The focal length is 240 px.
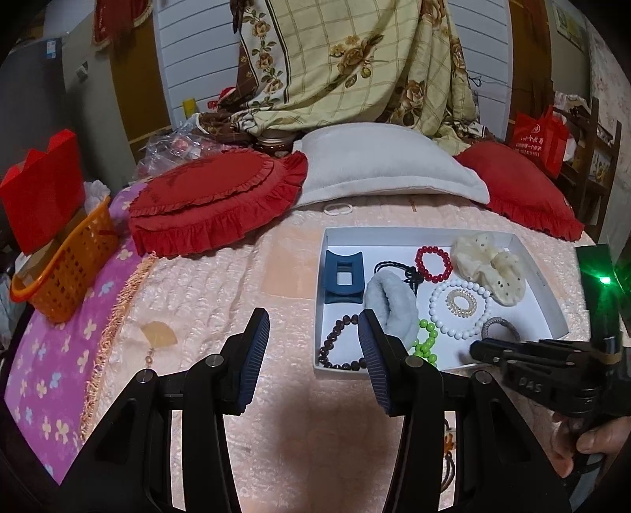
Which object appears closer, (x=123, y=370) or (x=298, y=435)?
(x=298, y=435)

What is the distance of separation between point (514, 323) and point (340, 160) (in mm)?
392

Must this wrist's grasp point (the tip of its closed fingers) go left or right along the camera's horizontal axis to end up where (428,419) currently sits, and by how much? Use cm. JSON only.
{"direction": "right", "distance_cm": 3.3}

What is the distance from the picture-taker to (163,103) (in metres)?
0.878

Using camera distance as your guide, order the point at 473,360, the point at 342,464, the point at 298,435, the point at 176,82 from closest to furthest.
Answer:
the point at 342,464, the point at 298,435, the point at 473,360, the point at 176,82

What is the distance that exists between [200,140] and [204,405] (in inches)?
36.42

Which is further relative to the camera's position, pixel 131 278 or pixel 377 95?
pixel 377 95

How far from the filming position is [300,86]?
2.511 ft

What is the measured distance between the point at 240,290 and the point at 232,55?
1.101 metres

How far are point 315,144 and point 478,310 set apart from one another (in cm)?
43.0

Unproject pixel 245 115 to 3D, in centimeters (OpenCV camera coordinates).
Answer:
(-24.5, -52.8, 76.3)

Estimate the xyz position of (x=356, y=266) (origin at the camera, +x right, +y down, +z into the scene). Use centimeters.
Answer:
(5.5, 1.0, 29.7)

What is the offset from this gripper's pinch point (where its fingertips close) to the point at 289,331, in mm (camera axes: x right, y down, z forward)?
(-25, 48, 137)

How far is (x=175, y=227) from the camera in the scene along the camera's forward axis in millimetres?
357

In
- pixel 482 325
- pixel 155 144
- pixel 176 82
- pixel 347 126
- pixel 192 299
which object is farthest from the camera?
pixel 176 82

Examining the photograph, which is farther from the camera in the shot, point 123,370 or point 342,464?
point 123,370

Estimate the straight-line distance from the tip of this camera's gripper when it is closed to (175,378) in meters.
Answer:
0.078

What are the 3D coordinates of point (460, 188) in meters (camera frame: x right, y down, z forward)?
(0.285, -0.134, 0.393)

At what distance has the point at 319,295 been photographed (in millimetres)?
277

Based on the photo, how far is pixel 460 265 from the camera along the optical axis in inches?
11.56

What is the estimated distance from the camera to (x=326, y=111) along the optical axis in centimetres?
76.5

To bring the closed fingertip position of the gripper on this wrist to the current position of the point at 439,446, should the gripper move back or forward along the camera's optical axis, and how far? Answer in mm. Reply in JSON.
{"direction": "back", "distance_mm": 89}

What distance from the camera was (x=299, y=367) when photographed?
0.234 metres

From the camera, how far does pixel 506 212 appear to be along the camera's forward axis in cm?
39.1

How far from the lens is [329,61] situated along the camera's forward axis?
691 mm

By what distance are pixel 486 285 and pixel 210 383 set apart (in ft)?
1.101

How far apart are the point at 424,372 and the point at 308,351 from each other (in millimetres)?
192
